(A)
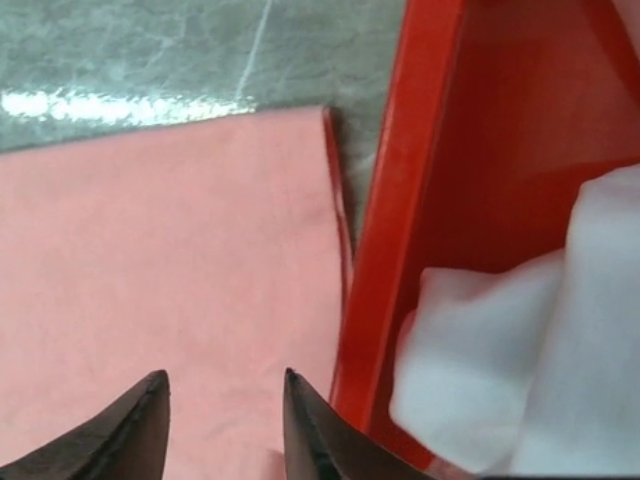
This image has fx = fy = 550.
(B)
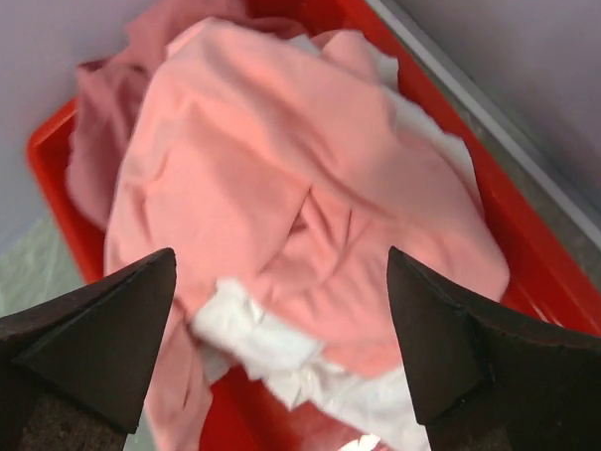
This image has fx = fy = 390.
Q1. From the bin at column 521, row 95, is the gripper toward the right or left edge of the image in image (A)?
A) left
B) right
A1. A

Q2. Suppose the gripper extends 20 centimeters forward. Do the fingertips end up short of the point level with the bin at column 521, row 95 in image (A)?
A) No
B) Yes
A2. A

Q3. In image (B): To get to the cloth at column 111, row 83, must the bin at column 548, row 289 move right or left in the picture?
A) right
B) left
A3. B

